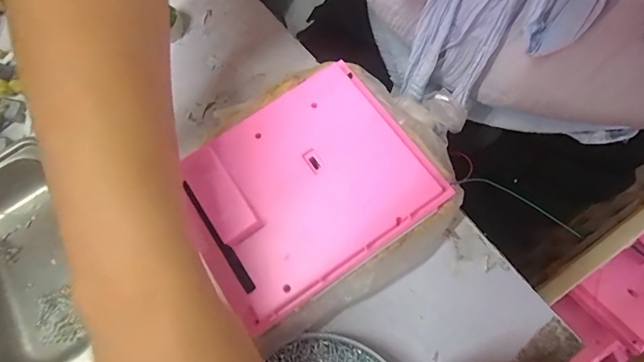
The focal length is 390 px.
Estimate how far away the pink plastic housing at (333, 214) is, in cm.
25.7
